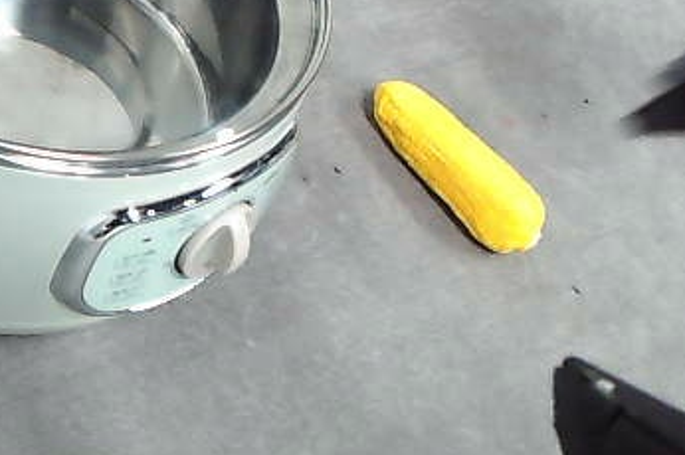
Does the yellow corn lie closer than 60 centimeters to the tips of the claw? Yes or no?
Yes

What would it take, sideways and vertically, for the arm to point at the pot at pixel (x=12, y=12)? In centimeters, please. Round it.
Left 13 centimeters, up 0 centimeters

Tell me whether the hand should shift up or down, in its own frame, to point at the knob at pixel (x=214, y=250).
Down

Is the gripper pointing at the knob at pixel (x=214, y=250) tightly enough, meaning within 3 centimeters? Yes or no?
No

